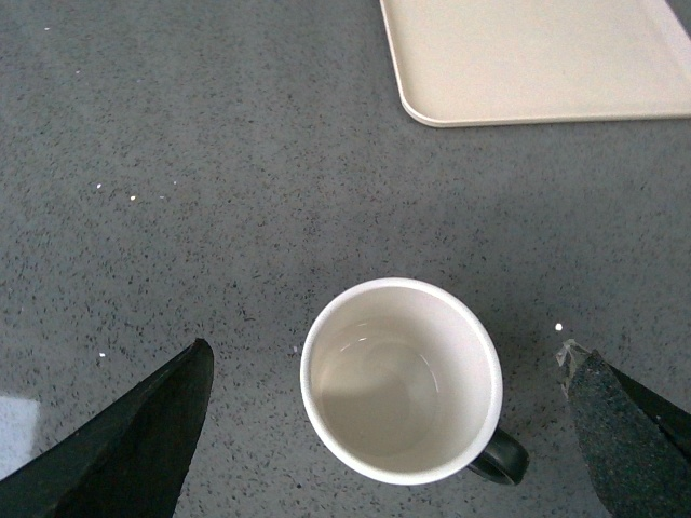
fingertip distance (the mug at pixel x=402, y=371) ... 0.18 meters.
